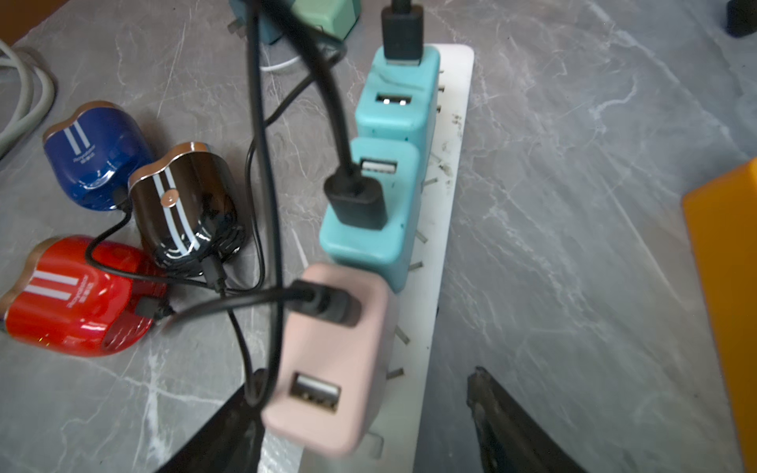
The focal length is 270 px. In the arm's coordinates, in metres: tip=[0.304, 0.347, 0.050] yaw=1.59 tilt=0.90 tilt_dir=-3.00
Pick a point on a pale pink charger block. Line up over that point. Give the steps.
Pale pink charger block: at (332, 355)
Where the gripper would land: (371, 382)
Offset right in the picture ≈ -0.004 m
Offset up in the picture ≈ 0.007 m
Picture right, in the arm's axes = (cos(yaw), sin(yaw)) = (cos(1.59), sin(1.59)) = (-0.019, 1.000)
Picture up, in the arm's axes = (-sin(yaw), cos(yaw)) = (-1.000, -0.019)
Move = offset right × picture right + offset up × picture up = -0.004 × (-0.019, 1.000) + 0.007 × (-1.000, -0.019) = (-0.007, -0.004) m
New position = tip + move = (0.304, 0.347) + (-0.007, -0.004) = (0.297, 0.343) m
Length of the move = √((-0.007)² + (-0.004)²) = 0.008 m
Lined up already (within 0.02 m)? 0.008 < 0.02, so yes
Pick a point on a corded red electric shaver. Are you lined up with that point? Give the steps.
Corded red electric shaver: at (77, 298)
Where the gripper would land: (371, 382)
Offset right in the picture ≈ -0.146 m
Offset up in the picture ≈ 0.031 m
Picture right, in the arm's axes = (cos(yaw), sin(yaw)) = (cos(1.59), sin(1.59)) = (-0.019, 1.000)
Picture up, in the arm's axes = (-sin(yaw), cos(yaw)) = (-1.000, -0.019)
Move = offset right × picture right + offset up × picture up = -0.146 × (-0.019, 1.000) + 0.031 × (-1.000, -0.019) = (-0.028, -0.147) m
New position = tip + move = (0.304, 0.347) + (-0.028, -0.147) = (0.276, 0.200) m
Length of the move = √((-0.028)² + (-0.147)²) = 0.150 m
Lined up (within 0.02 m)? 0.150 ≥ 0.02, so no
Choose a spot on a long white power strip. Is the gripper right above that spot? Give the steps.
Long white power strip: at (446, 172)
Where the gripper would land: (371, 382)
Offset right in the picture ≈ 0.036 m
Offset up in the picture ≈ 0.086 m
Picture right, in the arm's axes = (cos(yaw), sin(yaw)) = (cos(1.59), sin(1.59)) = (-0.019, 1.000)
Picture up, in the arm's axes = (-sin(yaw), cos(yaw)) = (-1.000, -0.019)
Move = offset right × picture right + offset up × picture up = 0.036 × (-0.019, 1.000) + 0.086 × (-1.000, -0.019) = (-0.087, 0.034) m
New position = tip + move = (0.304, 0.347) + (-0.087, 0.034) = (0.217, 0.381) m
Length of the move = √((-0.087)² + 0.034²) = 0.093 m
Lined up (within 0.02 m)? 0.093 ≥ 0.02, so no
